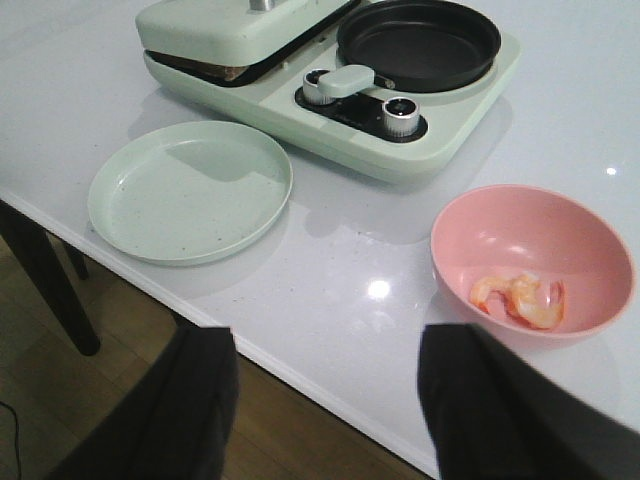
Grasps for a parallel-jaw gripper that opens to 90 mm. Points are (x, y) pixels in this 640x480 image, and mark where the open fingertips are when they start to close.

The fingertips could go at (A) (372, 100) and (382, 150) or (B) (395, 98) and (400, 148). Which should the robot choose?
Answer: B

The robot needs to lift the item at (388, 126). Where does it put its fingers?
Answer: [[368, 119], [429, 125]]

